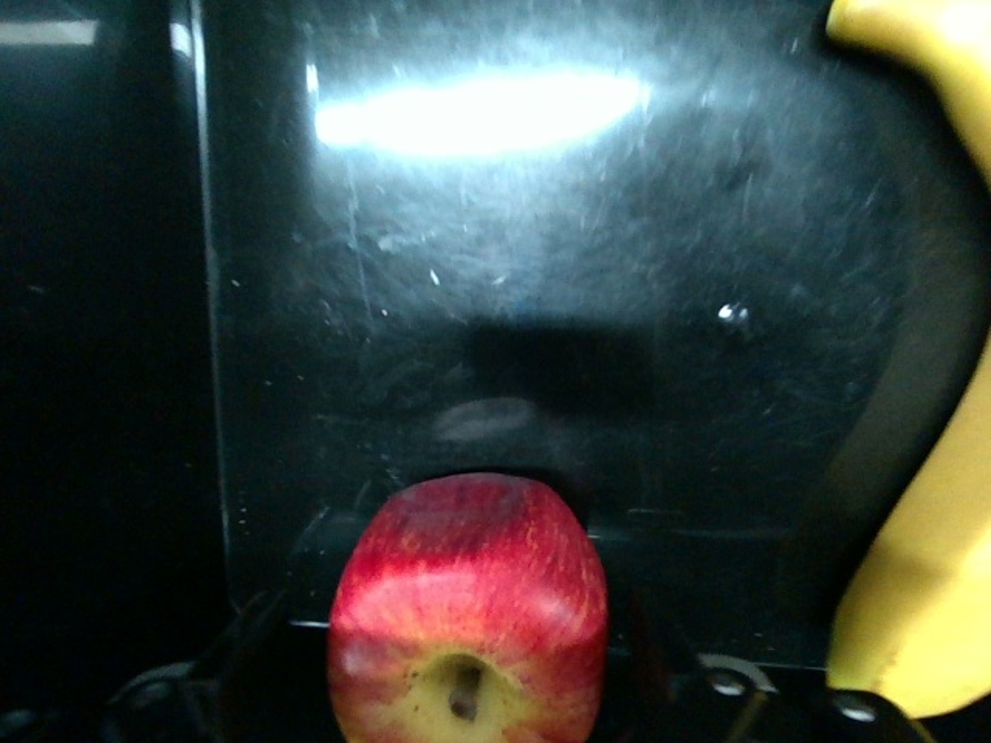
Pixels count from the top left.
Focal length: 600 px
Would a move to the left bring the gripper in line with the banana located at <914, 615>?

No

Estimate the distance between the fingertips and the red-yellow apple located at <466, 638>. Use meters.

0.045 m in a straight line.

